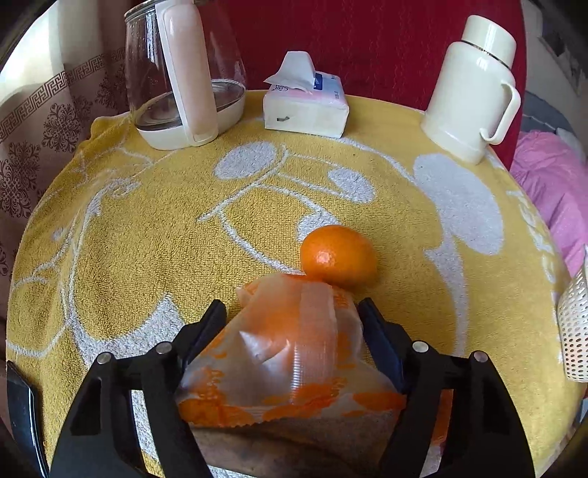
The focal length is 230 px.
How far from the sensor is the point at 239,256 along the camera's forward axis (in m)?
0.144

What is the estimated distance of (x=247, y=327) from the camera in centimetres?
7.9

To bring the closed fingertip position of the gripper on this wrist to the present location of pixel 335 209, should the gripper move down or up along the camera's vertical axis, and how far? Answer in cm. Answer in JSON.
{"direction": "up", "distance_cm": 5.9}

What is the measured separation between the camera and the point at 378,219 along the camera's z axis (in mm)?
166

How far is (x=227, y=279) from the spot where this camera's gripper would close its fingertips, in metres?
0.041

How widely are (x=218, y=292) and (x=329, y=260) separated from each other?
0.227ft

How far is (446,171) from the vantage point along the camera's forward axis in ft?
0.724

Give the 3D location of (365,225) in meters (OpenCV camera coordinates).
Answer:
(0.054, -0.012, 0.161)

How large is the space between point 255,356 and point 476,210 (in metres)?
0.257

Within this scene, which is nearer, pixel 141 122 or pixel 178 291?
pixel 178 291

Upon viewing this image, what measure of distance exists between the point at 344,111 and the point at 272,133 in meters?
0.083

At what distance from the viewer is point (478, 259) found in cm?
15.3

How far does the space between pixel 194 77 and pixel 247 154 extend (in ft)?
0.313

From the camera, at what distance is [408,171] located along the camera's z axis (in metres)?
0.209

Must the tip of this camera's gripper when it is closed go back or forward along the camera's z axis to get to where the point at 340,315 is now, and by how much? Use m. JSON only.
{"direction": "back", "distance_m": 0.041}

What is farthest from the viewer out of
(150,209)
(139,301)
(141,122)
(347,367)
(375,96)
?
(375,96)

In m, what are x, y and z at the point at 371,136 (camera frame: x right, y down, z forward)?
(0.100, -0.132, 0.247)

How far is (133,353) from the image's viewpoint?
0.102 meters

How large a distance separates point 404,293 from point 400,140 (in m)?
0.215

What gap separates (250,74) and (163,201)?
2.155 feet

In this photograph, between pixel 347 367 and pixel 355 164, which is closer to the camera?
pixel 347 367

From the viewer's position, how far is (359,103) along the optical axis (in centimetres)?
29.9

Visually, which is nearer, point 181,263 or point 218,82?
point 181,263

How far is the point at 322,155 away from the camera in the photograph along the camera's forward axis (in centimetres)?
20.9

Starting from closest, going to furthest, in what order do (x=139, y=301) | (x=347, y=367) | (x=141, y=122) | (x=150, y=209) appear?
(x=347, y=367) < (x=139, y=301) < (x=150, y=209) < (x=141, y=122)

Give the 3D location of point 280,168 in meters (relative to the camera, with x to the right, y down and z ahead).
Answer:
(-0.009, -0.065, 0.192)

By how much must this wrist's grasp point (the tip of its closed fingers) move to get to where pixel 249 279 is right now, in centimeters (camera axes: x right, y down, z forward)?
(-2.6, -1.2, 0.6)
